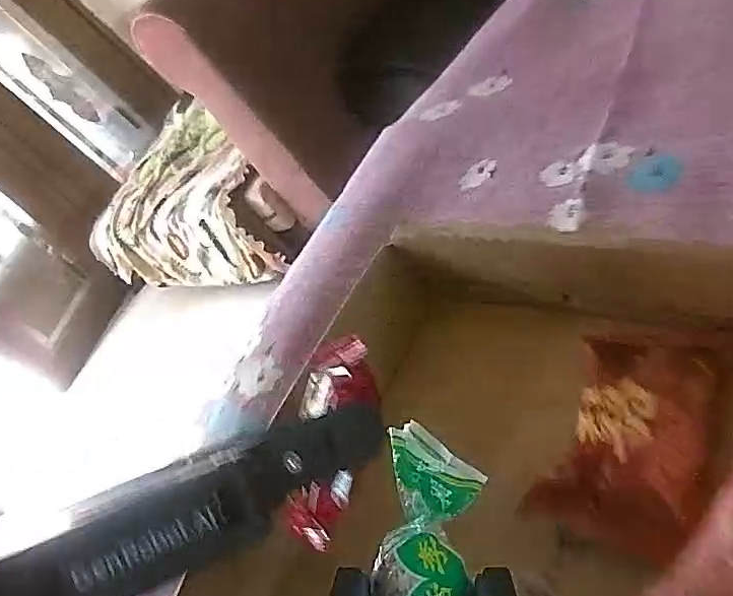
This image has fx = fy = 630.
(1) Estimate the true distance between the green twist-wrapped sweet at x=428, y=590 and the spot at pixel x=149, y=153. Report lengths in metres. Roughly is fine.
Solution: 2.7
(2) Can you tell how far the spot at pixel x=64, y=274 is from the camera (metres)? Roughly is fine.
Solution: 2.8
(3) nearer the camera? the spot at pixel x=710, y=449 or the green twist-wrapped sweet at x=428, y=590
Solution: green twist-wrapped sweet at x=428, y=590
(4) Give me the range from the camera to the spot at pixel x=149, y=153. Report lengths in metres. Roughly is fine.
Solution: 2.5
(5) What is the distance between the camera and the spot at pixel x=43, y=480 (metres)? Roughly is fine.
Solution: 2.3
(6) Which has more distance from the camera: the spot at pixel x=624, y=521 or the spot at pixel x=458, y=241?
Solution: spot at pixel x=458, y=241
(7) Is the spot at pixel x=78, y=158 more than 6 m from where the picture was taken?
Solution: No
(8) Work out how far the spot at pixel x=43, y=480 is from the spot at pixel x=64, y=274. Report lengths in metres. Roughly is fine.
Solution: 1.0
